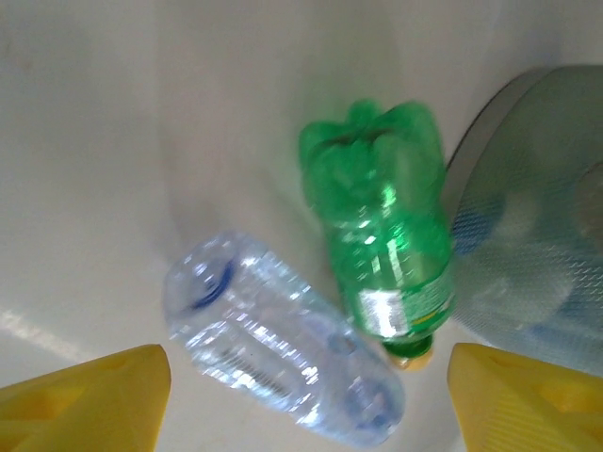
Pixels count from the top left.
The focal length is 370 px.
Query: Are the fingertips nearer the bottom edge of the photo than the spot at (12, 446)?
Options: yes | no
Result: no
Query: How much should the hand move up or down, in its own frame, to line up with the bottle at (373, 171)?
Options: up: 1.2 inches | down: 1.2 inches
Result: up: 1.2 inches
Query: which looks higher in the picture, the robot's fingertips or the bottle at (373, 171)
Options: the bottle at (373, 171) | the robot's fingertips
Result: the bottle at (373, 171)
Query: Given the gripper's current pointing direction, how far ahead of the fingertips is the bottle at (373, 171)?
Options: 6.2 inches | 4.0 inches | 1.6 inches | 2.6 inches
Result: 2.6 inches
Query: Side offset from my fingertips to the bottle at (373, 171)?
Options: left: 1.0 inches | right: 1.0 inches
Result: right: 1.0 inches
